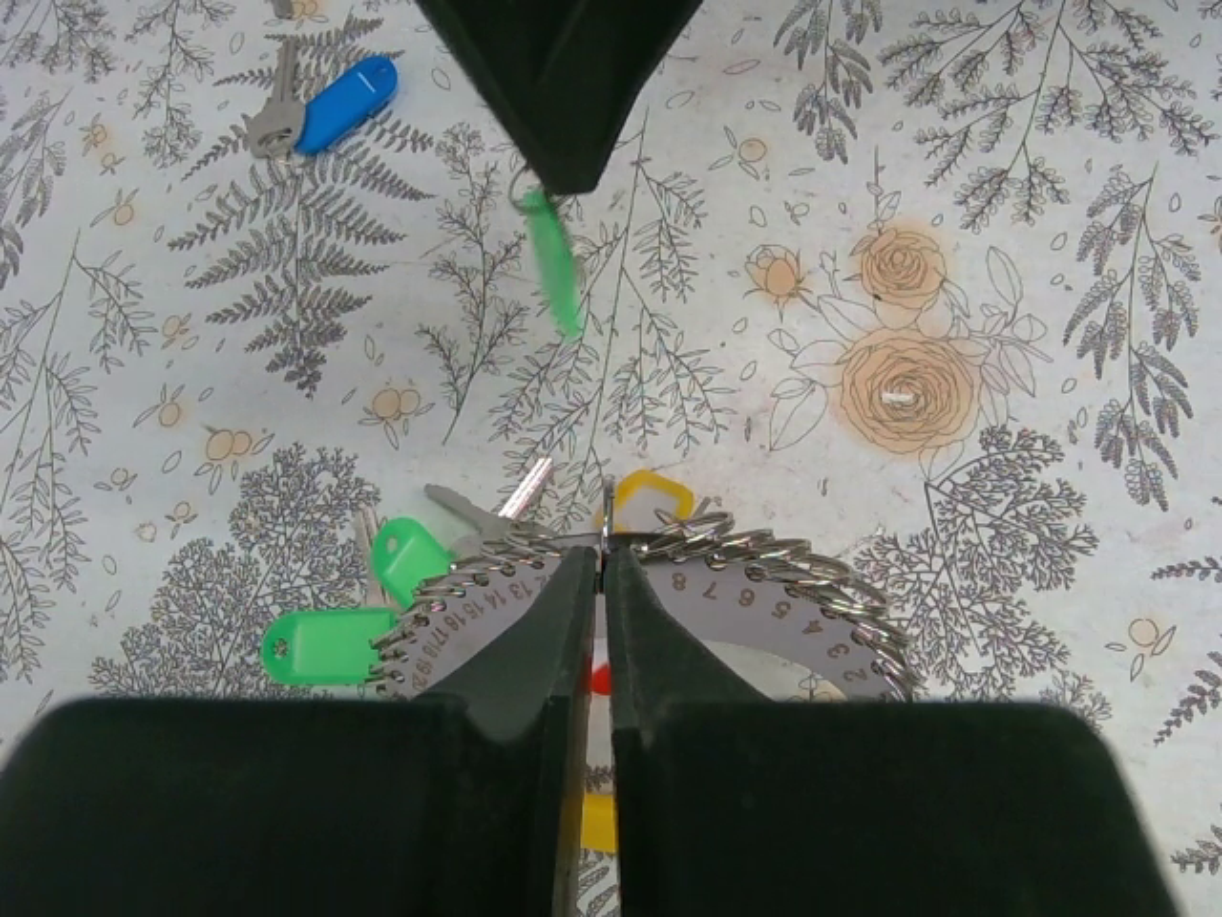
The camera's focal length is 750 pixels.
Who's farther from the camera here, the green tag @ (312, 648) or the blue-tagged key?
The blue-tagged key
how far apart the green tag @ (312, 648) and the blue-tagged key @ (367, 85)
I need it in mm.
203 millimetres
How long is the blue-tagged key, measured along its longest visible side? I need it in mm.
43 millimetres
